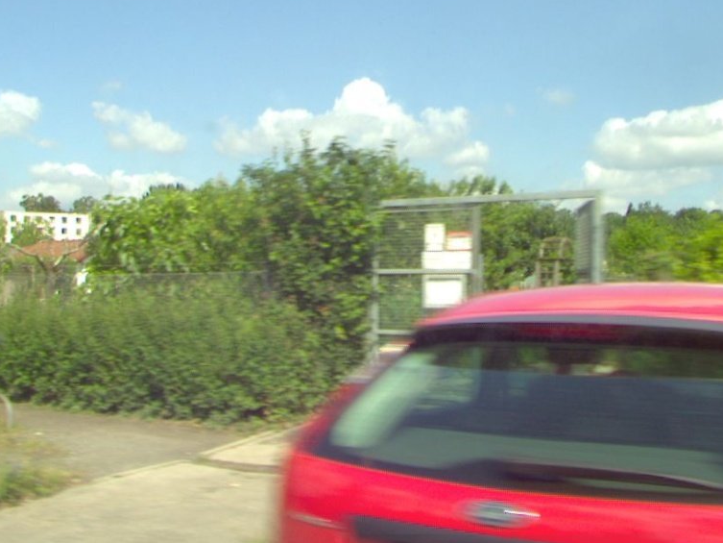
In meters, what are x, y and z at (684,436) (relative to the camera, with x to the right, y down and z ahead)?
(1.46, 0.73, 4.44)

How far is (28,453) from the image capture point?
27.1 ft

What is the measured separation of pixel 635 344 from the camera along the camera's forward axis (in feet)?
8.28

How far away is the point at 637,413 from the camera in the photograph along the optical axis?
370cm

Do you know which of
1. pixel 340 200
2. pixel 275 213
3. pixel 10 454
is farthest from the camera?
pixel 340 200

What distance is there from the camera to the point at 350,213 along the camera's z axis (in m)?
11.3

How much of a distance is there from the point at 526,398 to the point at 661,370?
4.39 ft

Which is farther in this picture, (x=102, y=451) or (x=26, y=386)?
(x=26, y=386)

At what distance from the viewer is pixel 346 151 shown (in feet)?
38.3

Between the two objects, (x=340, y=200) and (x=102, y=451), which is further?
(x=340, y=200)

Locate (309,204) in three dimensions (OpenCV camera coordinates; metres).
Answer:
(-0.61, -0.75, 10.94)

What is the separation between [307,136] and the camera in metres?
16.3

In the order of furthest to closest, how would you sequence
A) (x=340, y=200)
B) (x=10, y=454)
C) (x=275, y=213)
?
1. (x=340, y=200)
2. (x=275, y=213)
3. (x=10, y=454)

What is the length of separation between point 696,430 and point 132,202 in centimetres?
1341

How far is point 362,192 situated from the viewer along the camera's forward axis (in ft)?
37.2

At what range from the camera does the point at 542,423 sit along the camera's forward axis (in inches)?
153

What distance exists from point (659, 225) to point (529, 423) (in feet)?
94.7

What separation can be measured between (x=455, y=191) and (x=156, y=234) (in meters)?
6.09

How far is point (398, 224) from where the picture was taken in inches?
467

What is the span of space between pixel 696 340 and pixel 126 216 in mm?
13663

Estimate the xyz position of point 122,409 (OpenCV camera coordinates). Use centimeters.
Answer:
(-278, 154, 1074)

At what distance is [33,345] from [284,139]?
6.59 meters
